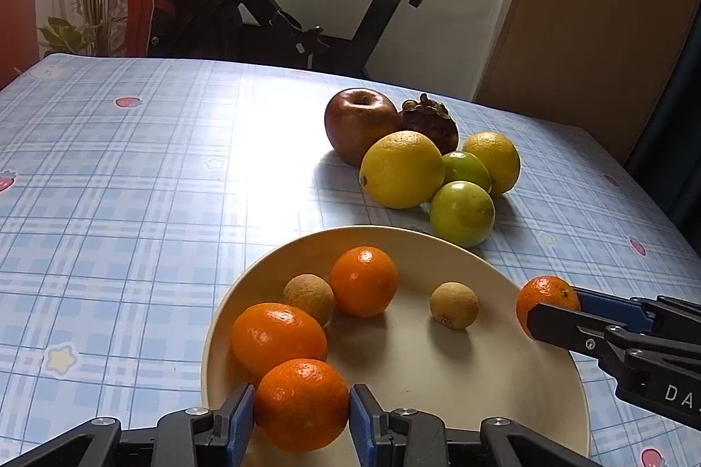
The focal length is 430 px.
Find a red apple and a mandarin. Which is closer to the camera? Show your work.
Red apple: pixel (360, 117), depth: about 30.2 cm
Mandarin: pixel (303, 398), depth: about 13.9 cm
Comparison: 13.9 < 30.2
Answer: mandarin
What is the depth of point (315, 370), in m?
0.14
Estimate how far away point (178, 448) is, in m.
0.08
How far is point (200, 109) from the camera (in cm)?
37.2
